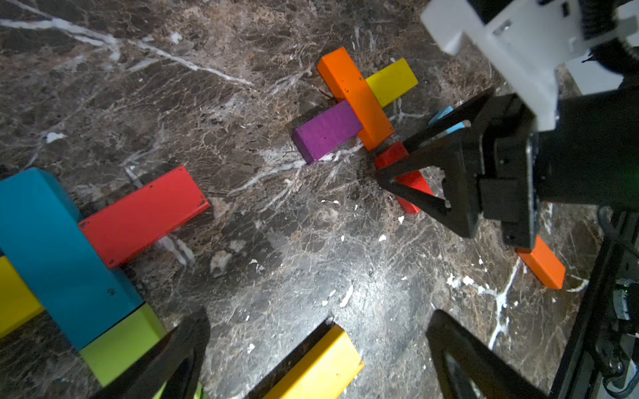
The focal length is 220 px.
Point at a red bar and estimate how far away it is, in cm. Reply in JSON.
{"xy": [131, 223], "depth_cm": 13.0}
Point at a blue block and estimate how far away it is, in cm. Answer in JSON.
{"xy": [87, 295], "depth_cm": 11.8}
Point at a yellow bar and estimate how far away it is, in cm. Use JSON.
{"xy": [324, 371], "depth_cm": 15.4}
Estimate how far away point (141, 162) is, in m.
0.15
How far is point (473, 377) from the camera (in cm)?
6.8
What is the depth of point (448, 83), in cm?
27.4
